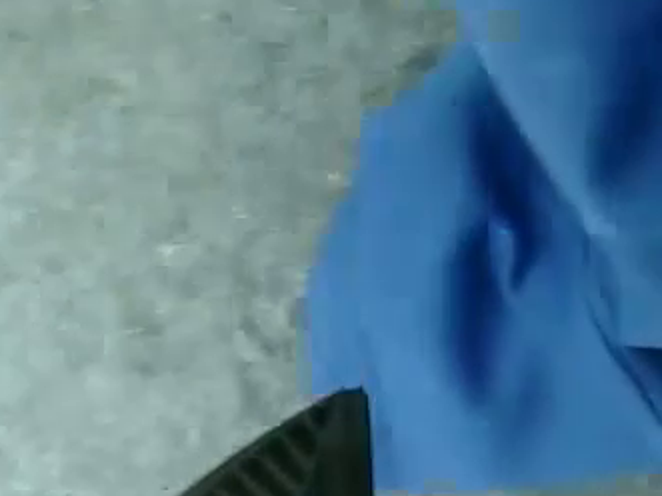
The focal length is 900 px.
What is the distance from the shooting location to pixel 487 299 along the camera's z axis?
0.17 metres

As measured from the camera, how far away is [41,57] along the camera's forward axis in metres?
0.26

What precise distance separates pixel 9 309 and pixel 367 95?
117mm

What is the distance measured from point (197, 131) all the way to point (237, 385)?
70 millimetres

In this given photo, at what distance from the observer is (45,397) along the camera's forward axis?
261 millimetres

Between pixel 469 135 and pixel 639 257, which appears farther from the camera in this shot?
pixel 469 135

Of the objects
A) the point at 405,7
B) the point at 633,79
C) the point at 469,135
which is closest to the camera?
the point at 633,79

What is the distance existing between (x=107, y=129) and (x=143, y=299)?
48 millimetres

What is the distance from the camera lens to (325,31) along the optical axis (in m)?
0.24

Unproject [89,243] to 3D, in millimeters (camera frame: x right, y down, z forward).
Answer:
(-66, -1, 258)

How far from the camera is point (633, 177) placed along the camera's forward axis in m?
0.12

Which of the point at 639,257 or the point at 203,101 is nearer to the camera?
the point at 639,257

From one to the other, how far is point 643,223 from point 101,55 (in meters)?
0.18

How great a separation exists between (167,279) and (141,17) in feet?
0.24

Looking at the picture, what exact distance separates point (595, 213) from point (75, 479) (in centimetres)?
18.4

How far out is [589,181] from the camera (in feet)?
0.41

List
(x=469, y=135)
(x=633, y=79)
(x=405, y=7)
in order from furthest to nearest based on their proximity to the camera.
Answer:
1. (x=405, y=7)
2. (x=469, y=135)
3. (x=633, y=79)

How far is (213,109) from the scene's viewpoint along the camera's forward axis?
9.88 inches

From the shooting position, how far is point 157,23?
25.5 cm

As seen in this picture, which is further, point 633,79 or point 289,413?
point 289,413

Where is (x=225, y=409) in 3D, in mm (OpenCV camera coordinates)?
(-29, 44, 249)

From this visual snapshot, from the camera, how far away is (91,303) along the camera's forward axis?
258mm

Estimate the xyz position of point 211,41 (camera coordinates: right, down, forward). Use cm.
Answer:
(-3.2, -5.6, 25.1)
